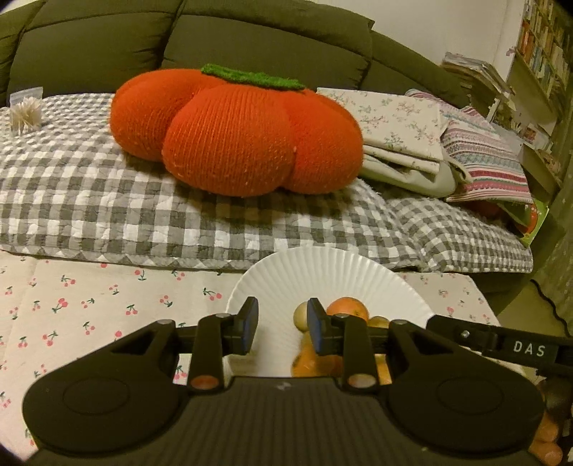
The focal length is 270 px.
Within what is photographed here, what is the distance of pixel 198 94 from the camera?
23.0 cm

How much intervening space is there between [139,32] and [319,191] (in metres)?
0.683

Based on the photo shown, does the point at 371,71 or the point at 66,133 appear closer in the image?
the point at 66,133

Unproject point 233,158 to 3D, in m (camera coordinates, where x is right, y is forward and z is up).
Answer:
(-0.044, 0.225, 0.073)

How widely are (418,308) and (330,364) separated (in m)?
0.139

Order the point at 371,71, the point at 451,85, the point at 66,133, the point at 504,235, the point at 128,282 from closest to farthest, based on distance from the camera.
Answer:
the point at 128,282, the point at 66,133, the point at 504,235, the point at 371,71, the point at 451,85

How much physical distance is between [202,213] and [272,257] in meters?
0.085

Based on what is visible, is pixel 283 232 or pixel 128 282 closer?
pixel 128 282

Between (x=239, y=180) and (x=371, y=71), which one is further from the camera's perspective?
(x=371, y=71)

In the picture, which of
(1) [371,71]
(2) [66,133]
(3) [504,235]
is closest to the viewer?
(2) [66,133]

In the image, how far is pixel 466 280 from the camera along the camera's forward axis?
353mm

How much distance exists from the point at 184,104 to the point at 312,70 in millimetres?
556

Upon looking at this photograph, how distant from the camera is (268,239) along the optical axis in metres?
0.279

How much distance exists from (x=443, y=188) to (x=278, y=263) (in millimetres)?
418

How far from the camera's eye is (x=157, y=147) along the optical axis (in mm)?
226

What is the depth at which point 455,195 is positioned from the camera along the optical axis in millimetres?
484

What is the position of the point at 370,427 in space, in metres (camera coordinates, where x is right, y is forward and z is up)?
(0.019, 0.045, -0.040)

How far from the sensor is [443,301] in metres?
0.314

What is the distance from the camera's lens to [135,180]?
0.808 feet

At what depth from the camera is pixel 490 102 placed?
2.615ft

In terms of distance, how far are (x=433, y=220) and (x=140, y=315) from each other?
461 mm

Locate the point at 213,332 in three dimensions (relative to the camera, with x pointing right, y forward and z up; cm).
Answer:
(-2.5, 9.0, -3.3)

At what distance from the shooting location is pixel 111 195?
8.98 inches
